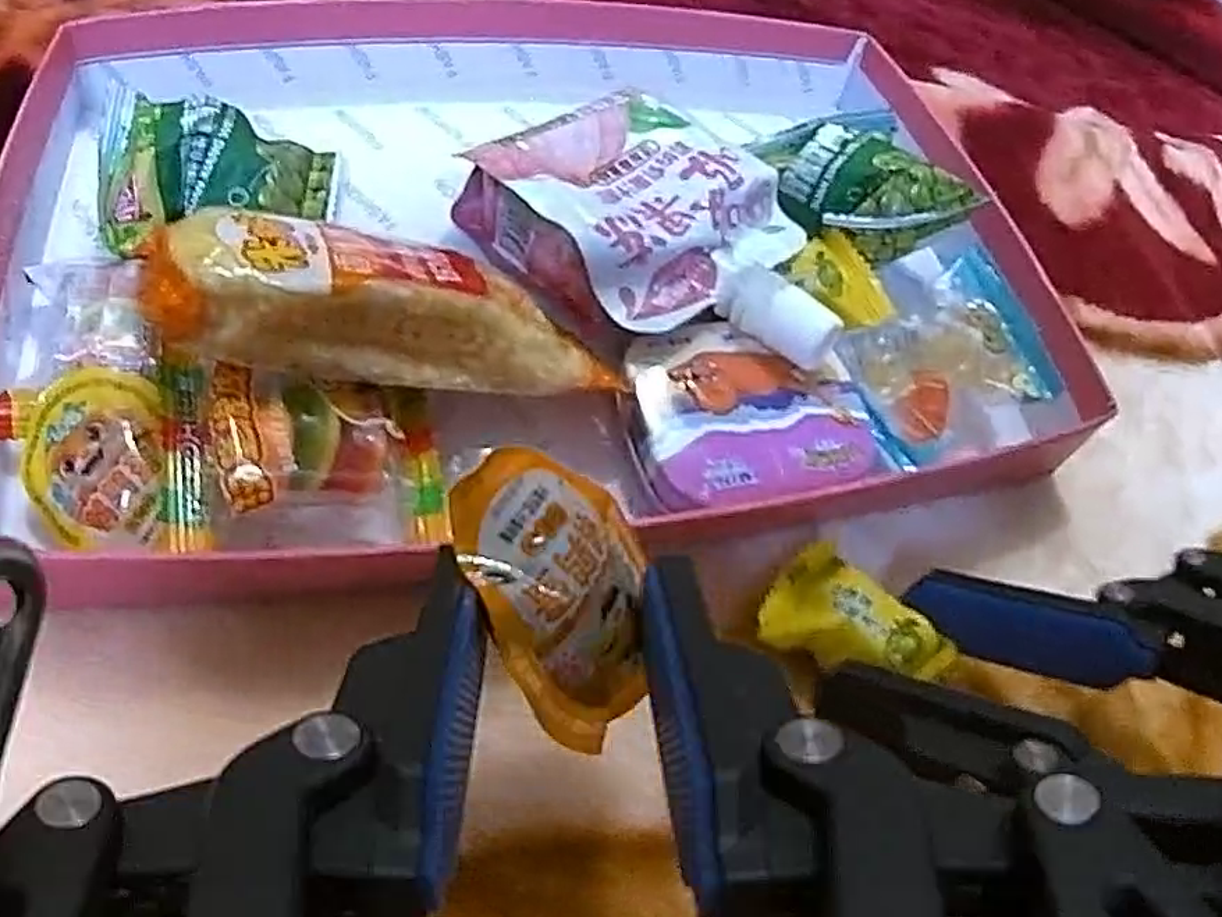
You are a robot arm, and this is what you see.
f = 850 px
Prompt: Is a rightward sweep from the image centre the one that risks meeting the pink box at [384, 81]?
[A] yes
[B] no
Response: B

Prompt: If you faced the camera, which of your ears, right or left, would be nearer to the pink box at [384, 81]?
[A] left
[B] right
Response: B

